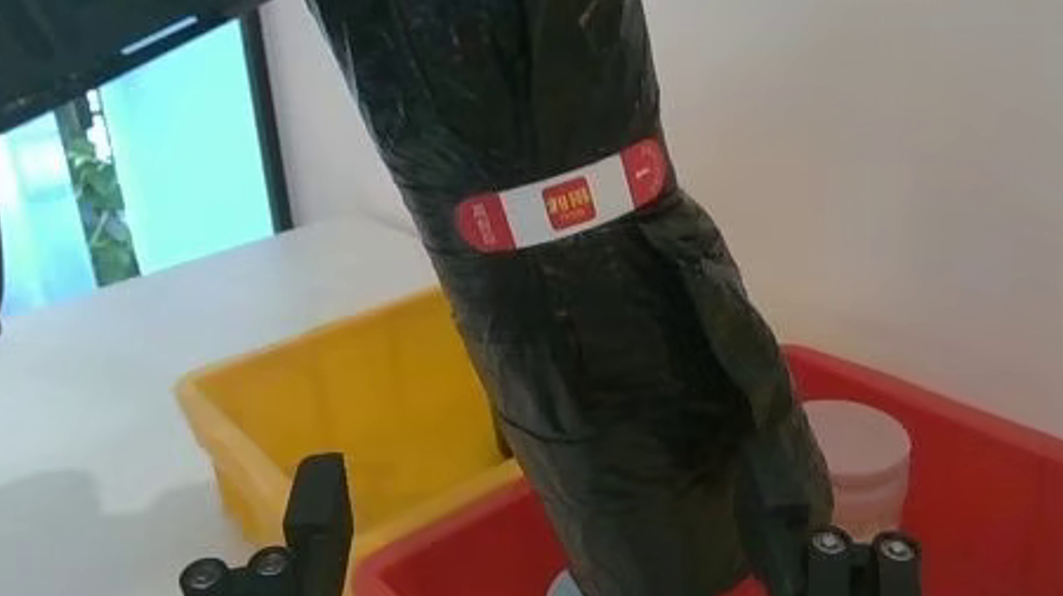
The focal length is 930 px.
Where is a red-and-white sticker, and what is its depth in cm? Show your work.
Pixel: (597, 194)
Opposite edges: (463, 236), (669, 168)
Size in pixels = sqrt((669 - 463)^2 + (236 - 168)^2) = 217 px
True size ≈ 3.8 cm
Distance = focal length * true size / size in pixels = 930 * 3.8 / 217 = 16.3 cm
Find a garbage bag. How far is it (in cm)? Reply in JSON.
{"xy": [489, 31], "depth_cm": 14.0}
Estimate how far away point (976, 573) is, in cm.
37.2
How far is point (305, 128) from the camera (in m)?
0.920
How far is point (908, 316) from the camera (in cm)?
46.1
